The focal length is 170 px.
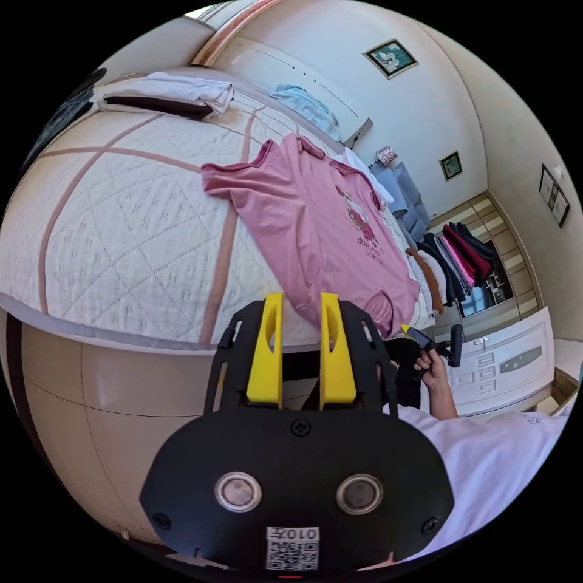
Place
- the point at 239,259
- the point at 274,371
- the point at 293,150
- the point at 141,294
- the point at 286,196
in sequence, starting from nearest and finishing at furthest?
the point at 274,371
the point at 141,294
the point at 239,259
the point at 286,196
the point at 293,150

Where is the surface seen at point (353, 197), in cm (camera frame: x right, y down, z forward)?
(20.0, -33.1, 48.6)

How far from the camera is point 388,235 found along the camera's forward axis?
546mm

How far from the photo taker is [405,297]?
1.495 ft

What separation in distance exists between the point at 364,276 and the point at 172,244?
0.987 feet

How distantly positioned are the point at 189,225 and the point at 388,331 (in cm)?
47.5

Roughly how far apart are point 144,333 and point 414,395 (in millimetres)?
650

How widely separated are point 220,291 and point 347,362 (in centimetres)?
12.3

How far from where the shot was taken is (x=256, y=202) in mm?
167

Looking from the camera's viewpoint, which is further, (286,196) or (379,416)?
(286,196)

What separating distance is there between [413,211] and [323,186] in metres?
3.186

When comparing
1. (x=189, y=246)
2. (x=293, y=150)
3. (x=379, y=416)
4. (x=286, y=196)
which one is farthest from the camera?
(x=293, y=150)

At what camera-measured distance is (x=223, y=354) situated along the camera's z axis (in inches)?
3.04

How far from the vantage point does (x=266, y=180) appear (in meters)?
0.192

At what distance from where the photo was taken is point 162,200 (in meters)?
0.114

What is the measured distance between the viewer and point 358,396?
0.062 m

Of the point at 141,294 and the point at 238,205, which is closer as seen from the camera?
the point at 141,294

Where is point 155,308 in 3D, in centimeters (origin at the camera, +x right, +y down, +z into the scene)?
(-11.9, 0.9, 11.8)

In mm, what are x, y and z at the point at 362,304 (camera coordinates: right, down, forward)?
(121, 12, 281)

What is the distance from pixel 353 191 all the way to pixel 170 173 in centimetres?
58.2

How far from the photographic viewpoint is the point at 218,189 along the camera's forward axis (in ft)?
0.477

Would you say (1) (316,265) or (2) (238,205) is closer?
(2) (238,205)

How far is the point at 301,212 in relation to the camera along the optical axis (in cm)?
22.3
